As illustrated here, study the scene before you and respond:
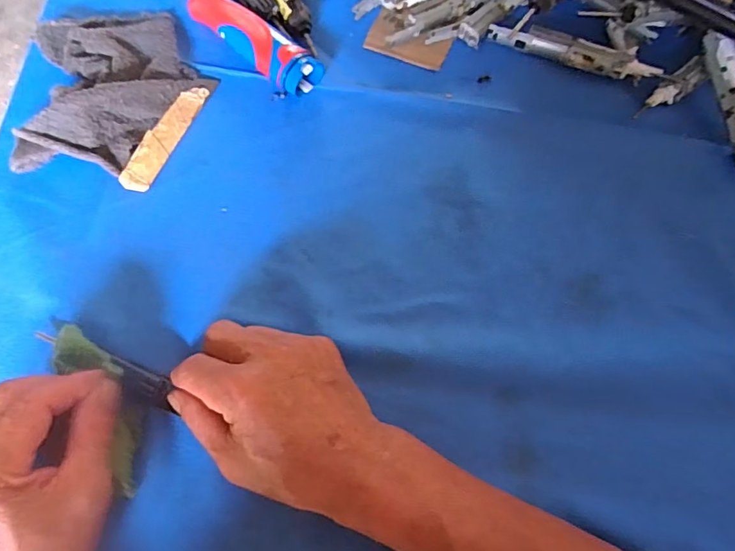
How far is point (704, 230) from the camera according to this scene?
1.209 feet

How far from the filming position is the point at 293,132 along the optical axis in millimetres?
395

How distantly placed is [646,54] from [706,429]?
0.302 m

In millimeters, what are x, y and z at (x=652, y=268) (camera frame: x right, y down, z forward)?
(199, -5, 365)

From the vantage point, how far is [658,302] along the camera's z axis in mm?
358

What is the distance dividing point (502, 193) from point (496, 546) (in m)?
0.235

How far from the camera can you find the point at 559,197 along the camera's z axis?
386 mm

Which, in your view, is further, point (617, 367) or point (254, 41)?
point (254, 41)

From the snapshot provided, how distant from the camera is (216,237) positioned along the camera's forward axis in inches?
14.21

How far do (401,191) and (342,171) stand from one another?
0.048m

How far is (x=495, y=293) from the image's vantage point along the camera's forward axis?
0.357 m

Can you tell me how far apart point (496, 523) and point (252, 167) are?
28.7cm

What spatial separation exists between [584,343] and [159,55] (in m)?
0.385

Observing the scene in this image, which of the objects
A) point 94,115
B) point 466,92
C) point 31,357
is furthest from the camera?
point 466,92

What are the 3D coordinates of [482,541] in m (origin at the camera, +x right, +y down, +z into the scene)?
(0.058, 0.135, 0.261)

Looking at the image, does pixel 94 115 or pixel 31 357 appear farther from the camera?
pixel 94 115

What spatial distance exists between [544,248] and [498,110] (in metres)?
0.115

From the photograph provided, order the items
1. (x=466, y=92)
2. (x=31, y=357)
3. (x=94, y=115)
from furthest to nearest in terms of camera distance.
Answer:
(x=466, y=92) → (x=94, y=115) → (x=31, y=357)

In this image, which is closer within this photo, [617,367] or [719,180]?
[617,367]

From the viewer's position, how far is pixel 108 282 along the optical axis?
349 millimetres

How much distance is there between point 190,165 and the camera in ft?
1.247

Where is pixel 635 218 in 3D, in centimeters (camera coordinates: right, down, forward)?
(19.5, -4.2, 38.0)

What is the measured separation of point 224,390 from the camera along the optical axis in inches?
10.40
